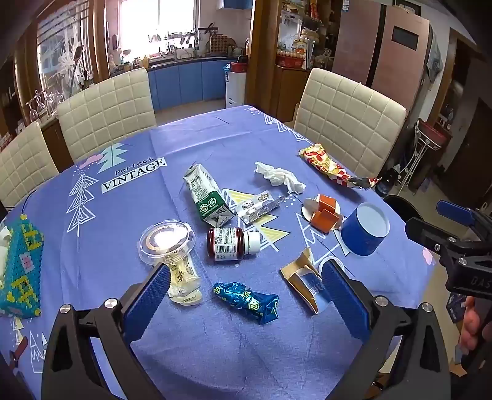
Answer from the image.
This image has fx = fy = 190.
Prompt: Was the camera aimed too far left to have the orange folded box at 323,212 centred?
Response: yes

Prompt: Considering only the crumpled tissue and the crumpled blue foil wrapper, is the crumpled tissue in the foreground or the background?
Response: the background

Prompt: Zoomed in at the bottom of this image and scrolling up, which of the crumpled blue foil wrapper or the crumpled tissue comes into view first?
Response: the crumpled blue foil wrapper

